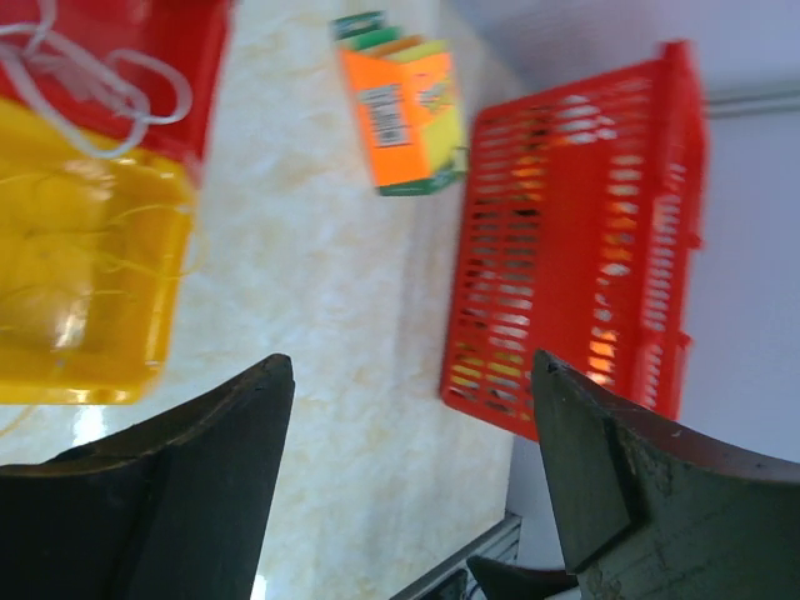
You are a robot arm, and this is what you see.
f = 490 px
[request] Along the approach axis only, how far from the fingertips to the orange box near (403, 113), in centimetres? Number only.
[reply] 31.4
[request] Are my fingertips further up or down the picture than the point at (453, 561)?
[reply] up
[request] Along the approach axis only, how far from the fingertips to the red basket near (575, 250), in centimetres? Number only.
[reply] 29.2
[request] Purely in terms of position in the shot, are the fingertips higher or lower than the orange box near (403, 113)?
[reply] lower
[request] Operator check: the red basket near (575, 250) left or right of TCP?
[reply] right
